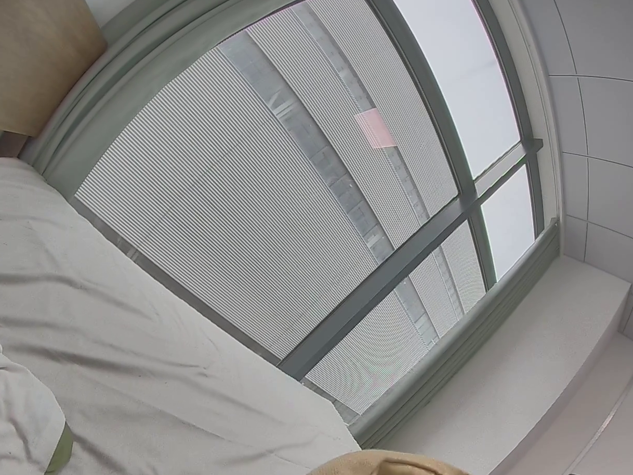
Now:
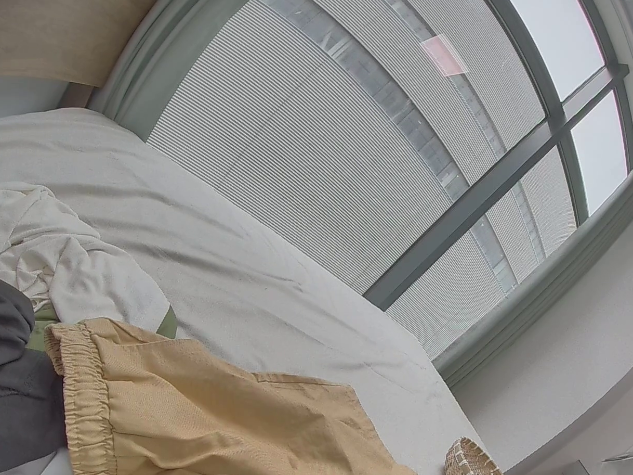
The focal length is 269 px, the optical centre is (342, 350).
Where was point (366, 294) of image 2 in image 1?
[289, 356]
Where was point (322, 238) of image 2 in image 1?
[242, 304]
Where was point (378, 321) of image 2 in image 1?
[291, 394]
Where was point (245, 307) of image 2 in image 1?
[143, 407]
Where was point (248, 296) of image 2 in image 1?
[148, 394]
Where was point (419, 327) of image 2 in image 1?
[343, 384]
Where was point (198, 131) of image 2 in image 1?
[123, 193]
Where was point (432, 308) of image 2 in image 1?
[353, 369]
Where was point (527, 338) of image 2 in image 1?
[448, 390]
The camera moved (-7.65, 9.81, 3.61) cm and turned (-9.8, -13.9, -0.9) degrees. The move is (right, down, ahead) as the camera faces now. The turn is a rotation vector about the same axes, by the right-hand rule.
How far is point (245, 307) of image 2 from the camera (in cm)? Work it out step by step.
Match in image 1: (143, 407)
Lens distortion: too large to triangulate
Depth by eye ≈ 46.4 cm
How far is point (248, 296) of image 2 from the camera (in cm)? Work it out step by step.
Match in image 1: (148, 394)
Lens distortion: too large to triangulate
Depth by eye ≈ 49.3 cm
